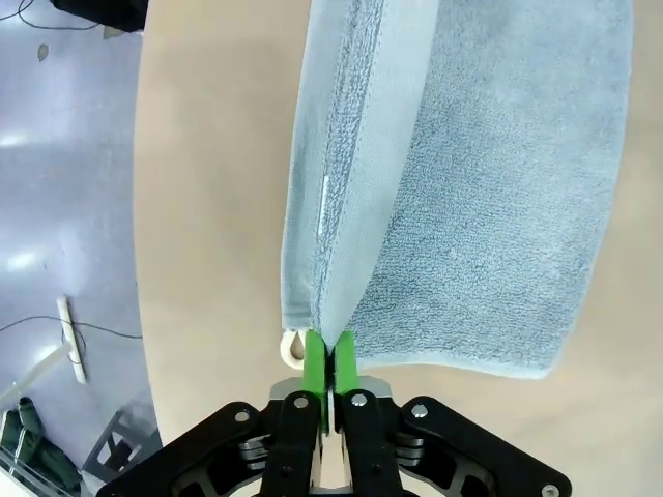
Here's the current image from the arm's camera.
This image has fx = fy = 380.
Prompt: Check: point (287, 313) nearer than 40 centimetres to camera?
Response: Yes.

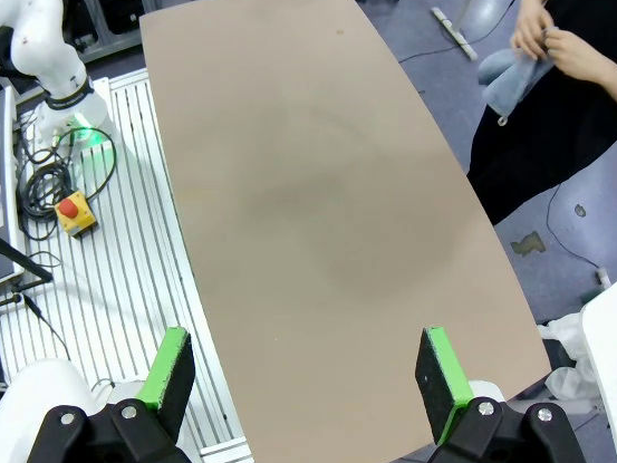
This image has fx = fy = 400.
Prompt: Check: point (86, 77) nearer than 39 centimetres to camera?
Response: No.

